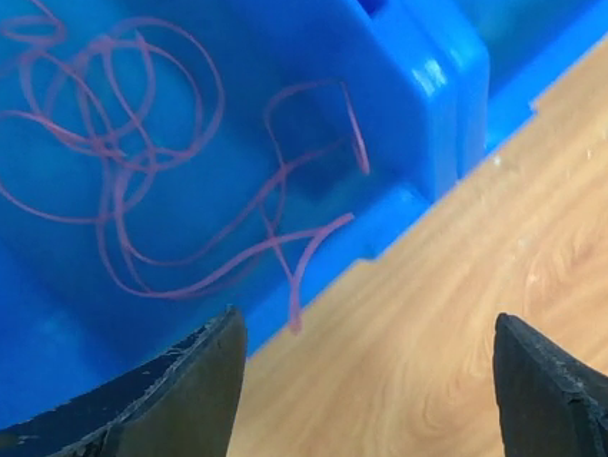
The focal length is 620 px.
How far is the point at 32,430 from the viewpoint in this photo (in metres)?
0.08

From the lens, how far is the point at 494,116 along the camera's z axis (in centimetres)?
21.5

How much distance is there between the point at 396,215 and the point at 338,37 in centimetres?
6.7

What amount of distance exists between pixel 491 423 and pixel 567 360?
0.654 feet

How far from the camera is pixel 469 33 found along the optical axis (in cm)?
15.6

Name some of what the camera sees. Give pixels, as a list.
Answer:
- pink cable [120, 162]

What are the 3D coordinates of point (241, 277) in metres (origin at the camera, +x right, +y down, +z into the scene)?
(-0.025, 0.020, 0.259)

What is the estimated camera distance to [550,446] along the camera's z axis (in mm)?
95

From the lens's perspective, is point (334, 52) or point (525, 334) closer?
point (525, 334)

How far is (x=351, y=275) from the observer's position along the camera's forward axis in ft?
0.89

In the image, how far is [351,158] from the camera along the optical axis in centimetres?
25.9

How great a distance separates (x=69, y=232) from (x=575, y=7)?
0.712 ft

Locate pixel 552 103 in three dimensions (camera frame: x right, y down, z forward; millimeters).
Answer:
(116, -58, 278)

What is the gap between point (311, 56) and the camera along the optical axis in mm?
207

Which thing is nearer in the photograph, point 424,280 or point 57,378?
point 57,378

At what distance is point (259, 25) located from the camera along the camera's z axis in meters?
0.24

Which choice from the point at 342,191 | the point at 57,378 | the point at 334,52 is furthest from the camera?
the point at 342,191

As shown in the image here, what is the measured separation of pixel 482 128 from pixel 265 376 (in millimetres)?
144
